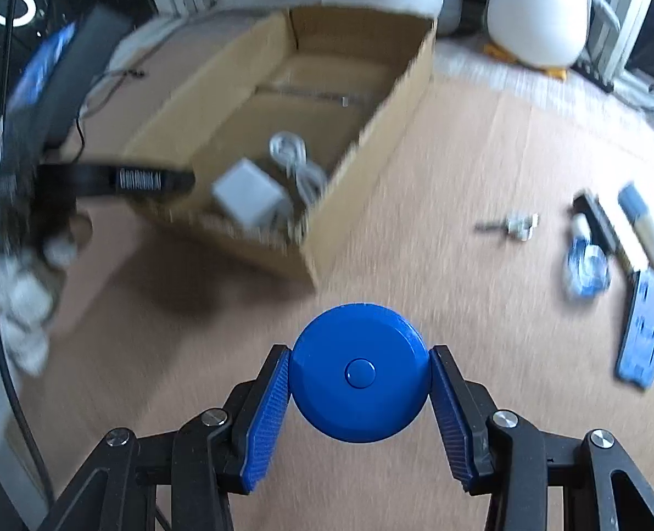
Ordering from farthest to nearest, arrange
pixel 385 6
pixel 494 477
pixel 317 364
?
1. pixel 385 6
2. pixel 317 364
3. pixel 494 477

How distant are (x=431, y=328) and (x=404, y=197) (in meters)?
0.094

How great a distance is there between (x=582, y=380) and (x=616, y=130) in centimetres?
27.9

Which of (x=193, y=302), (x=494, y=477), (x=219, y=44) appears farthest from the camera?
(x=219, y=44)

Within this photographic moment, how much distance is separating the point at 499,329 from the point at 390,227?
3.75 inches

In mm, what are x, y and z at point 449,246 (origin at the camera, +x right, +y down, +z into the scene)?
(78, -12, 206)

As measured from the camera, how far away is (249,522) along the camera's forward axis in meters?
0.147

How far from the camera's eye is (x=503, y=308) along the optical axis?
18.2cm

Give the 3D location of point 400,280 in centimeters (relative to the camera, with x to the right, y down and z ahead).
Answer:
(4.4, 0.9, 20.0)

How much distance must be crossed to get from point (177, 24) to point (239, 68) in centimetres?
41.0

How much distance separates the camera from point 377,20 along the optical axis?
0.872ft

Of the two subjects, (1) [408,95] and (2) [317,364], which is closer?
(2) [317,364]

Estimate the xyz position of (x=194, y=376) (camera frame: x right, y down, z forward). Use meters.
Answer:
(-0.083, 0.068, 0.190)

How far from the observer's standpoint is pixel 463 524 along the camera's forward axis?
0.131 m

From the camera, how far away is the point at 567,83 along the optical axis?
0.281 meters

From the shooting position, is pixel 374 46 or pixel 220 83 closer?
pixel 220 83

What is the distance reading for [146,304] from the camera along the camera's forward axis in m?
0.217

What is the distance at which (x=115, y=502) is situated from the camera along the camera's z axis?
0.154 ft

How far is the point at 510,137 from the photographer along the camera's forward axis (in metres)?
0.243

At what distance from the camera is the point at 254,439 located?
0.239ft

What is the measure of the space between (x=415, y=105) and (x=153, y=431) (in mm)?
320

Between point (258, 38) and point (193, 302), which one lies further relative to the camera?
point (258, 38)

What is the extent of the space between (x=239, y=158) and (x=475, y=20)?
38.3 centimetres
